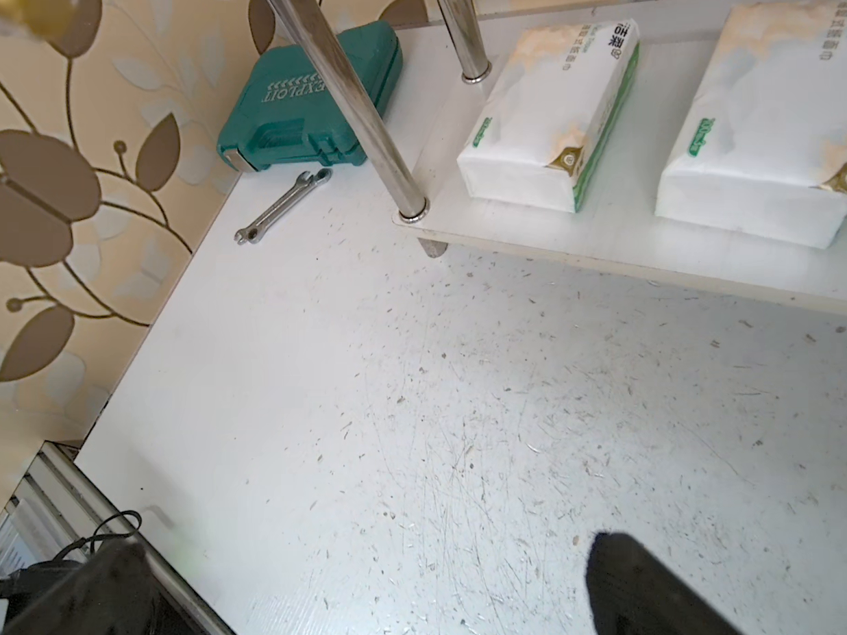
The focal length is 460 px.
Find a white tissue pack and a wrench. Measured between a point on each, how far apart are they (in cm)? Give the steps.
White tissue pack: pixel (774, 142), depth ≈ 25.2 cm
Wrench: pixel (308, 182), depth ≈ 59.9 cm
Gap across the image ≈ 29.9 cm
Depth gap = 59.9 − 25.2 = 34.7 cm
Total distance = √(gap across the image² + depth gap²) = √(29.9² + 34.7²) = 45.8 cm
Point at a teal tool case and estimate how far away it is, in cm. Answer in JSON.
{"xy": [286, 125], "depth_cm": 60.8}
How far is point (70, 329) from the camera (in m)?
0.64
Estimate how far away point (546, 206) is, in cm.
35.5
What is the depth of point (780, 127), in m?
0.25
